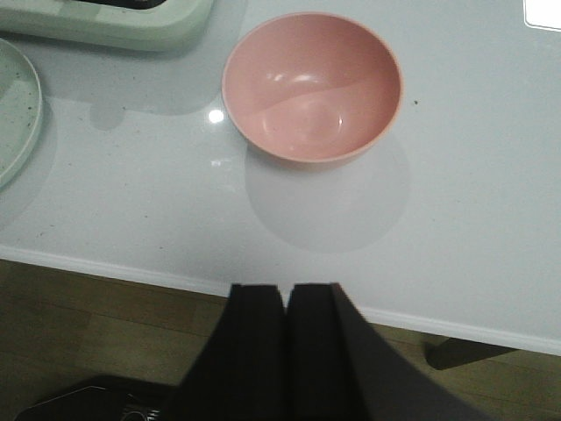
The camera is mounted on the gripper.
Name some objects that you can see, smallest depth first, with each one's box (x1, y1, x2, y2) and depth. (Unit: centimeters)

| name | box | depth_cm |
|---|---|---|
| light green plastic appliance | [0, 0, 214, 51] | 34.6 |
| pink bowl | [223, 12, 401, 162] | 37.2 |

